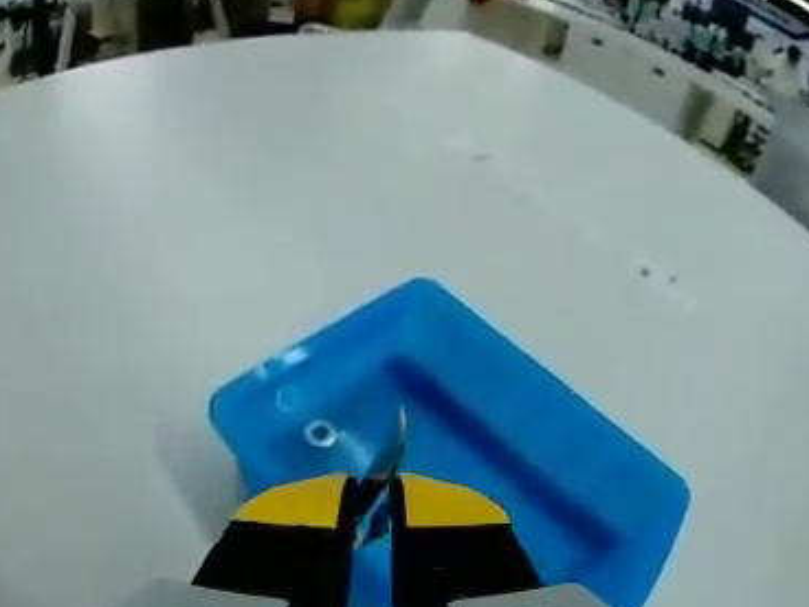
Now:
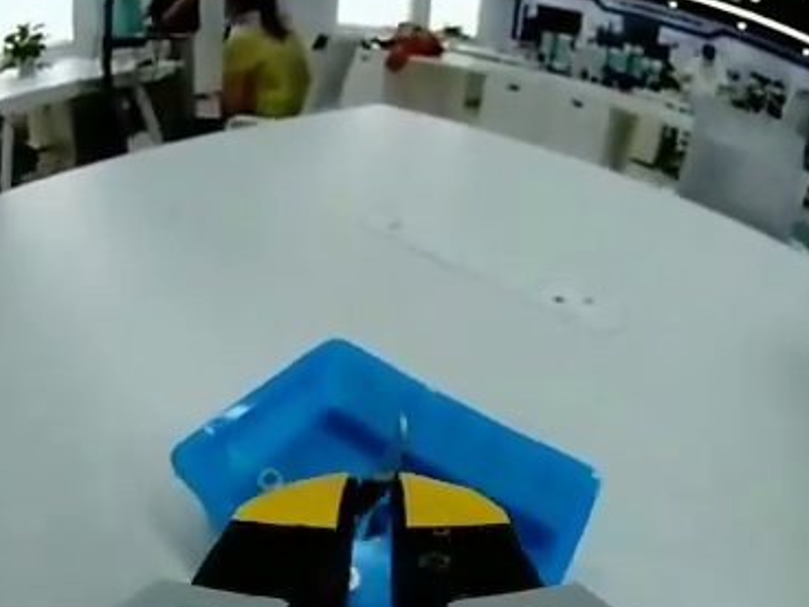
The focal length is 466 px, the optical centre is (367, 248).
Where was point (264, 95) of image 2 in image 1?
[343, 7]
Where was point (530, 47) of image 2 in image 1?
[616, 6]
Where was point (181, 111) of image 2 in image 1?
[253, 13]
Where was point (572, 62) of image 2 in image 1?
[655, 30]
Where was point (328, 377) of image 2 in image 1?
[407, 322]
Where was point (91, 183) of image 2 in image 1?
[151, 73]
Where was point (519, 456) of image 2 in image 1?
[609, 452]
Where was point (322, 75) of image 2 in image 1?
out of view
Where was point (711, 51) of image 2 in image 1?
[796, 53]
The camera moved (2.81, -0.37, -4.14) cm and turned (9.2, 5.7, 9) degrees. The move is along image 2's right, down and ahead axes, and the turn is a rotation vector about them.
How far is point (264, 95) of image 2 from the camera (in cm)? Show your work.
Same point in image 1: (343, 7)
Lens distortion: too large to triangulate
Estimated depth ≈ 171.3 cm
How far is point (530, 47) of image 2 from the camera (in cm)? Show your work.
Same point in image 1: (616, 6)
Lens distortion: too large to triangulate
Estimated depth ≈ 478.6 cm
